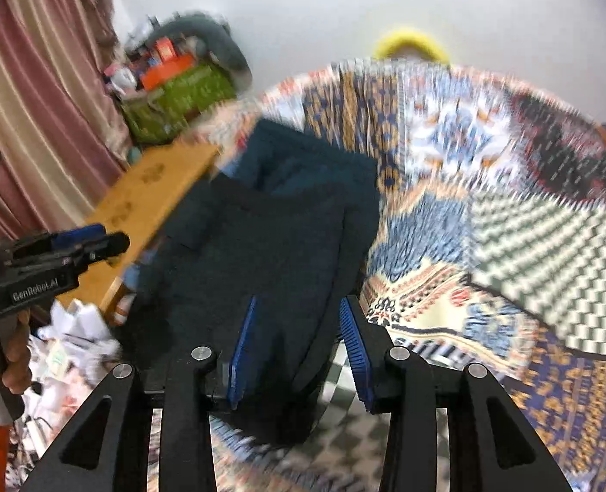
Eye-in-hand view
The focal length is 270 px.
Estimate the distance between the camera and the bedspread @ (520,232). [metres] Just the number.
0.207
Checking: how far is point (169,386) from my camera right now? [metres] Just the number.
0.060
